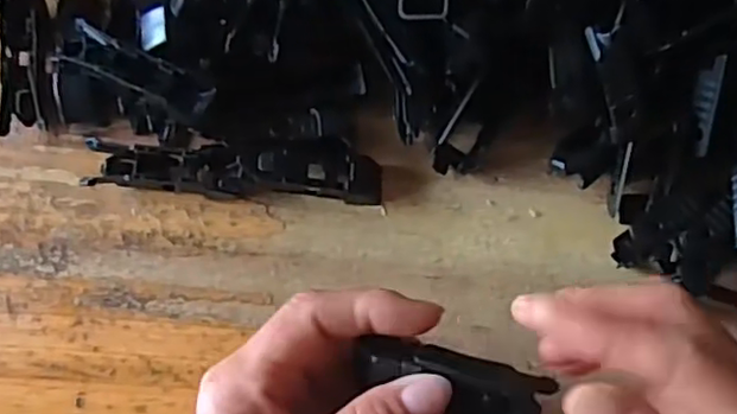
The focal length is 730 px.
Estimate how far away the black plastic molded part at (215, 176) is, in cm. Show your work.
Edges: (102, 160), (381, 173)
Real span ≈ 11.8 cm
Apparent span = √((381 - 102)² + (173 - 160)²) = 279 px
Distance from the camera = focal length × real span / apparent span = 730 × 11.8 / 279 = 30.9 cm
